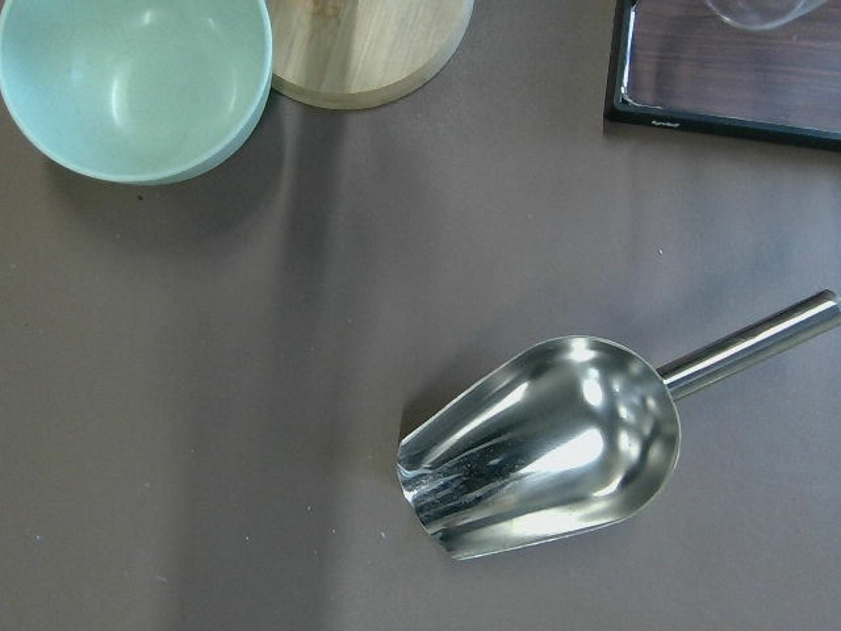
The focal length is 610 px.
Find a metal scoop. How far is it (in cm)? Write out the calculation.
Location: (545, 448)
Edge pixels: (606, 340), (648, 500)
Span in the image = sqrt((648 - 606)**2 + (500 - 340)**2) = 165 px
Real span ~ 8.2 cm
Distance from the camera = focal length * real span / span in the image = 610 * 8.2 / 165 = 30.3 cm
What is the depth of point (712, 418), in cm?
34.4
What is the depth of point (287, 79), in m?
0.343
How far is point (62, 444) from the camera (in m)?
0.336
